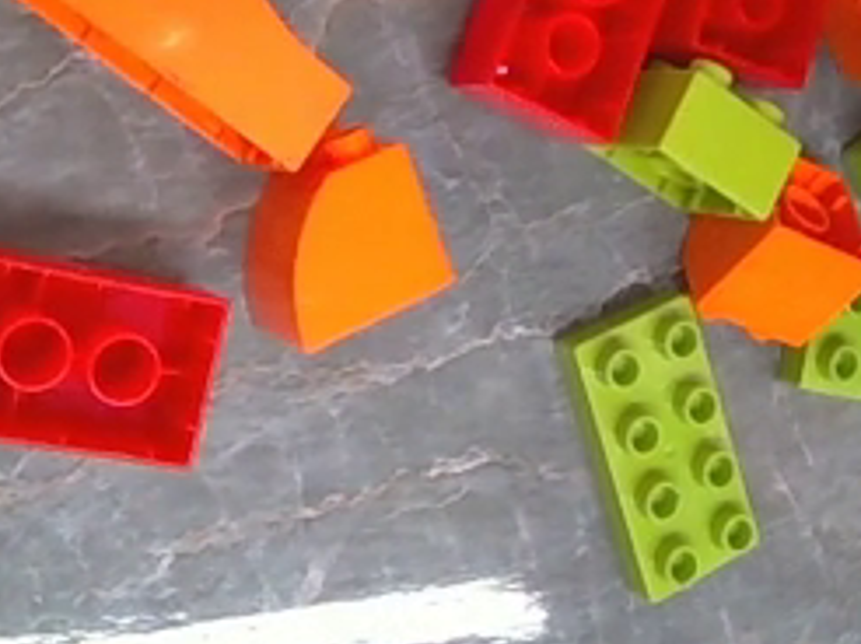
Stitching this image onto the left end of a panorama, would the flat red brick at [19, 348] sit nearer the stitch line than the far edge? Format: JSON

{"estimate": "no"}

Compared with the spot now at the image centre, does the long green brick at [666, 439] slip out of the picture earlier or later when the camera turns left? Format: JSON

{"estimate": "earlier"}

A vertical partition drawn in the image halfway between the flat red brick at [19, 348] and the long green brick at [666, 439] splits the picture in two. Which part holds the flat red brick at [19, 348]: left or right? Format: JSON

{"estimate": "left"}

